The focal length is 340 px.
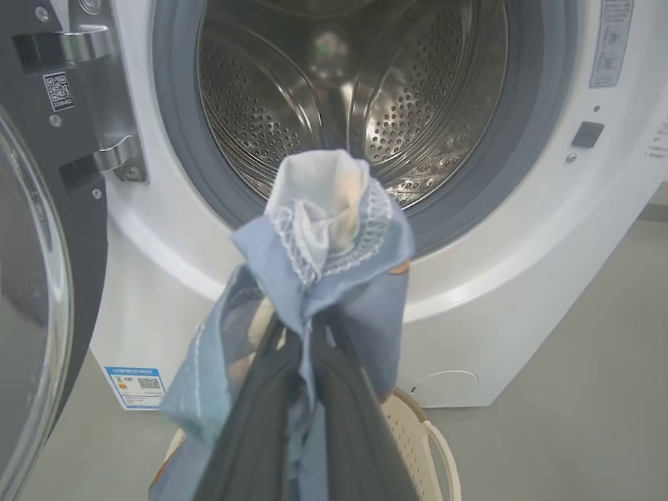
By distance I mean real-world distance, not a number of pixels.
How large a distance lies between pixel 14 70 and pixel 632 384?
3.061ft

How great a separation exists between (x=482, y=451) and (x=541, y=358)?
0.819 ft

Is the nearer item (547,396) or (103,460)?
(103,460)

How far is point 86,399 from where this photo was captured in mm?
483

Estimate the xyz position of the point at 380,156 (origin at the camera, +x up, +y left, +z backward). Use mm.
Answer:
(169, -85, -625)

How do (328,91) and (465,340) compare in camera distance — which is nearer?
(465,340)

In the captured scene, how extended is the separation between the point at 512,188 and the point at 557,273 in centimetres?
12.4

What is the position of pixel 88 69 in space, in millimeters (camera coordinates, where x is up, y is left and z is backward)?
(116, 157, -205)

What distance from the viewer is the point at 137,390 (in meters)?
0.43

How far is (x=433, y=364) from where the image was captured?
46.8 centimetres

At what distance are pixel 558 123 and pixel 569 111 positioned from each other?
1.2cm

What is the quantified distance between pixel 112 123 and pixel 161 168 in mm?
51

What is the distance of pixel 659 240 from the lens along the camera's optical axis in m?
1.13

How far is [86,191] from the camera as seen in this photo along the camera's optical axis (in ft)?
0.70

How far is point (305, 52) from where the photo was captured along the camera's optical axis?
1.659 feet

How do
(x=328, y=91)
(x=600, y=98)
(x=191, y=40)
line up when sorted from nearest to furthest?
(x=191, y=40) < (x=600, y=98) < (x=328, y=91)

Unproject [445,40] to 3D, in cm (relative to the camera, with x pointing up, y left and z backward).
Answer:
(31.8, -16.9, -51.4)

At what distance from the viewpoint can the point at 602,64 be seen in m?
0.27

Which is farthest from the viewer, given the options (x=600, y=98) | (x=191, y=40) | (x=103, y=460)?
(x=103, y=460)

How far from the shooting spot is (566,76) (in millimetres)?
271

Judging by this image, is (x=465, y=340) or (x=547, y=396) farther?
(x=547, y=396)

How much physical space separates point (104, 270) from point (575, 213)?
16.57 inches

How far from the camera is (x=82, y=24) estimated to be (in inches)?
7.77
